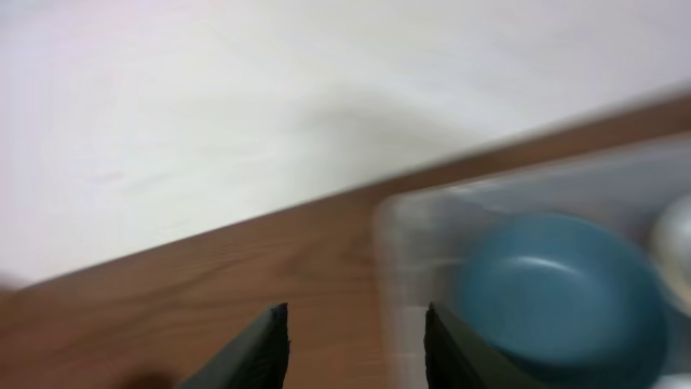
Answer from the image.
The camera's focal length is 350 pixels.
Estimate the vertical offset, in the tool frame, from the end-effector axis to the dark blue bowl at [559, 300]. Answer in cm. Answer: 15.7 centimeters down
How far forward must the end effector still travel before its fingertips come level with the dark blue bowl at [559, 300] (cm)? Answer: 17.6 centimeters
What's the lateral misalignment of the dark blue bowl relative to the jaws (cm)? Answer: 19.7 centimeters to the right
